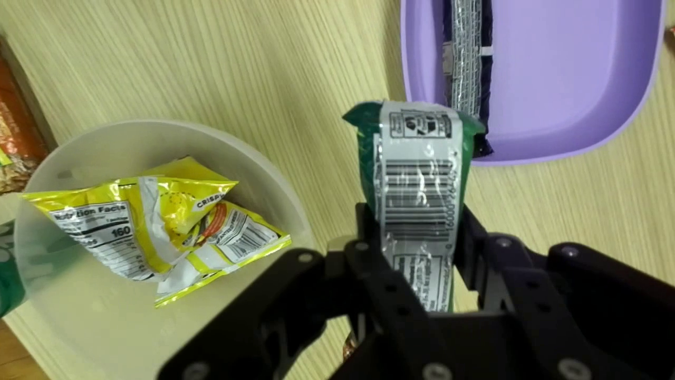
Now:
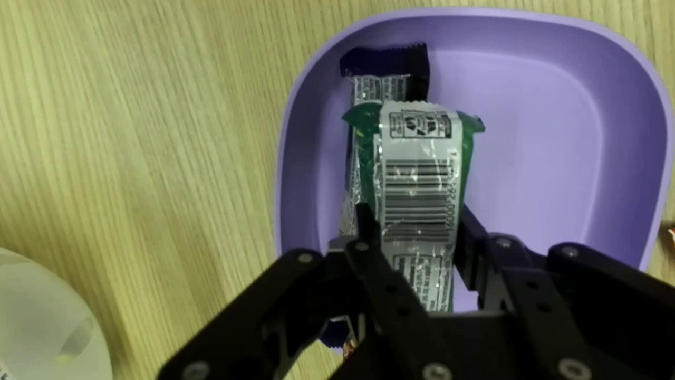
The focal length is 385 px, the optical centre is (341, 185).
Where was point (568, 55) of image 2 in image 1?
out of view
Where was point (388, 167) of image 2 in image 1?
moved
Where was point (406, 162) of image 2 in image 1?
moved
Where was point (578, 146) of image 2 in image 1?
out of view
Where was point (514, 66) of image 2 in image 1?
out of view
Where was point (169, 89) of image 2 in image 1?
[302, 0]
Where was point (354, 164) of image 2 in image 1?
[454, 17]
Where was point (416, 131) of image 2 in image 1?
moved
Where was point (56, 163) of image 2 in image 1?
[223, 75]
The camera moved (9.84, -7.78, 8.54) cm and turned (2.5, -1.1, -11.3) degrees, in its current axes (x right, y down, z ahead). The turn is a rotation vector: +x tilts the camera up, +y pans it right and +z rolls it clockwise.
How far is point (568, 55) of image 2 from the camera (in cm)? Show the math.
Match in image 1: out of view, so can't triangulate
Depth by eye ≈ 18.7 cm
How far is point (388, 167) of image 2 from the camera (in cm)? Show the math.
Match in image 1: it moved, so can't triangulate
Depth by eye ≈ 14.1 cm
